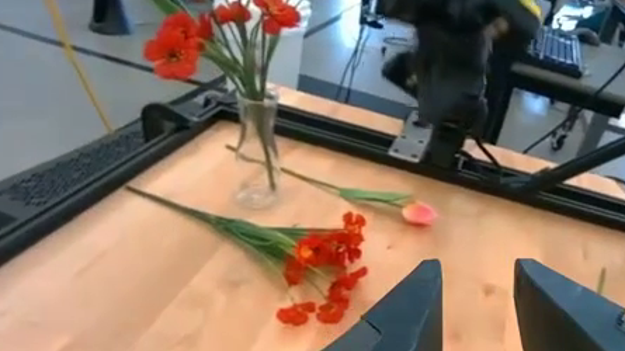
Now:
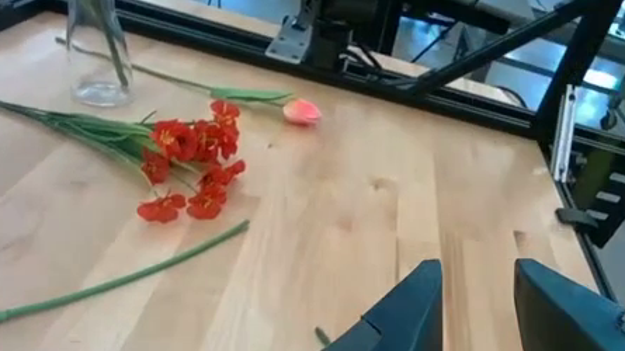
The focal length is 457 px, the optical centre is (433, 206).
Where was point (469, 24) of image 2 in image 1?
[586, 108]
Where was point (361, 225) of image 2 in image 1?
[470, 335]
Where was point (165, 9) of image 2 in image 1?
[308, 113]
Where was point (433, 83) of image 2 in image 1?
[546, 182]
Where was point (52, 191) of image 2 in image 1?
[213, 291]
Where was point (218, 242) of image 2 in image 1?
hidden
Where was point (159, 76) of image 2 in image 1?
[300, 177]
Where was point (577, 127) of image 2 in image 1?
out of view
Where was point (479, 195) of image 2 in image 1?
hidden
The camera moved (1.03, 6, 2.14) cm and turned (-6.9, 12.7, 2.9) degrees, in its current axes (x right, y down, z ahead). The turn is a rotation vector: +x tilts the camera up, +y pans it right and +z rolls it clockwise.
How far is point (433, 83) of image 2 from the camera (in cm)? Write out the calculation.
Same point in image 1: (546, 182)
Lens distortion: small
With the camera's turn undone = (546, 182) rotated by (6.9, -12.7, -2.9) degrees = (441, 124)
Disparity in y = 124 - 83 = 41 px
Pixels from centre = 124 - 206 = -82 px
Depth = (focal length × move down - pixels from centre × move ahead) / disparity = (457 × 6 - (-82) × 2.14) / 41 = (2742 - (-175.48)) / 41 = 2917.48 / 41 = 71.2 cm
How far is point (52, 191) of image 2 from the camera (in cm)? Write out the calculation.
Same point in image 1: (213, 291)
Lens distortion: small
With the camera's turn undone = (213, 291) rotated by (6.9, -12.7, -2.9) degrees = (81, 258)
Disparity in y = 258 - 191 = 67 px
Pixels from centre = 258 - 206 = 52 px
Depth = (focal length × move down - pixels from centre × move ahead) / disparity = (457 × 6 - 52 × 2.14) / 67 = (2742 - 111.28) / 67 = 2630.72 / 67 = 39.3 cm
